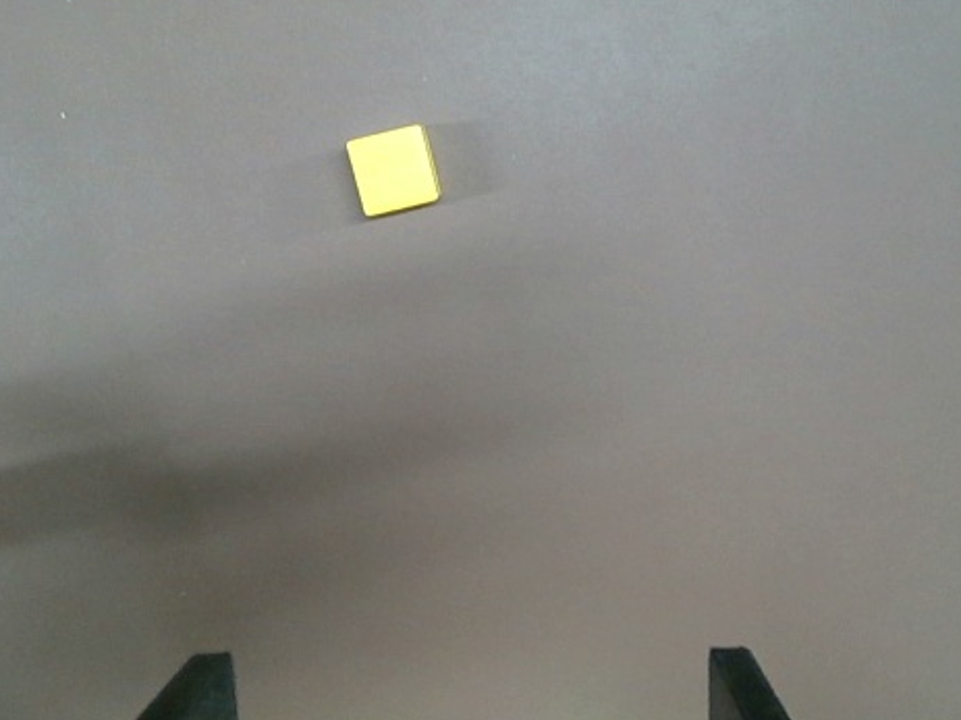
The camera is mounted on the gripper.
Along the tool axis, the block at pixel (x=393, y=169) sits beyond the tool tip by 391 mm.
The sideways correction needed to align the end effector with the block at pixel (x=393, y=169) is 74 mm to the left.
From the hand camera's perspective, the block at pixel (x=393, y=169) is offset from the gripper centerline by 150 mm up.
